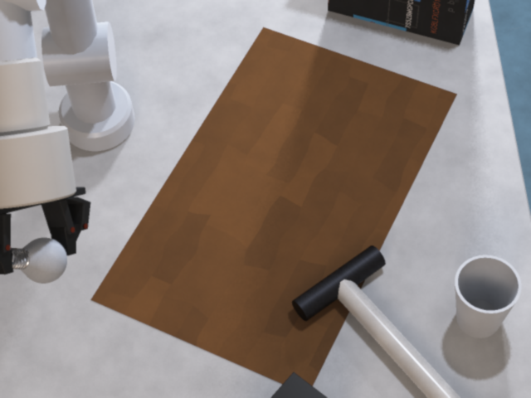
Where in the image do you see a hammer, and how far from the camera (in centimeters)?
(372, 318), 116.7 centimeters

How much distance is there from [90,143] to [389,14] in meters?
0.409

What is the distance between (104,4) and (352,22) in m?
0.326

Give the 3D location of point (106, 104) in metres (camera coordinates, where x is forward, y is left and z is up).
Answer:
(1.293, 0.186, 0.110)

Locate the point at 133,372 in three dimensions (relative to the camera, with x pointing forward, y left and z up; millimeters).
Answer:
(1173, 140, -184)

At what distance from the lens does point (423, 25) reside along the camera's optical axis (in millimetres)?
1388

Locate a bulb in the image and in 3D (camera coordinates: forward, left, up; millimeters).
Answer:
[41, 259], at (882, 179, -49)

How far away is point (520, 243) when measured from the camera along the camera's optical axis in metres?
1.238

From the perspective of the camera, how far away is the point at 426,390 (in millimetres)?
1128

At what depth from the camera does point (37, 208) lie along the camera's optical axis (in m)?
1.288

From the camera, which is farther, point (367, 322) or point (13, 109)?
point (367, 322)

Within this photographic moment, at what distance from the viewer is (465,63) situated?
1.378 m

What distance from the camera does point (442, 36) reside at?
1391 millimetres

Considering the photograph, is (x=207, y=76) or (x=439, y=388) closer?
(x=439, y=388)

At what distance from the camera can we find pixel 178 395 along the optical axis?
1.156 metres

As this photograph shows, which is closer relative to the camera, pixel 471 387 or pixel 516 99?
pixel 471 387

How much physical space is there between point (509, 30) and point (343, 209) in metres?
1.244

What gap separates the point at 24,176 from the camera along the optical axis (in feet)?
2.767

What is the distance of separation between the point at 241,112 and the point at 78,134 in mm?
200
